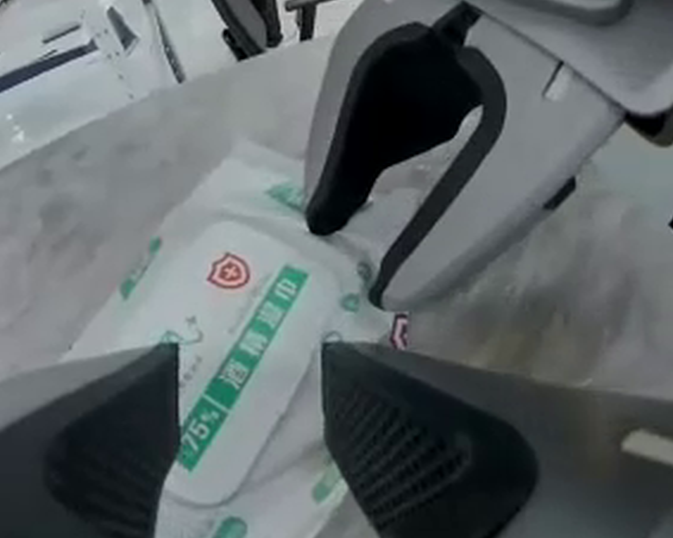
Query: What is the distance between the camera and the surface at <236, 410>?
Result: ~13.4 cm
Query: What is the distance between the camera and the surface at <265, 253>?
Result: ~16.2 cm
Query: What is the distance between the camera and the surface at <498, 101>?
Result: ~9.6 cm
Query: What is the distance between the camera and the surface at <360, 229>?
Result: ~17.1 cm
Query: What is the distance between the camera and the surface at <253, 177>?
Result: ~18.9 cm
Query: What is the distance between the camera and the surface at <322, 117>?
Result: ~14.2 cm
Query: What's the camera depth reading for the surface at <186, 172>?
Result: ~22.8 cm
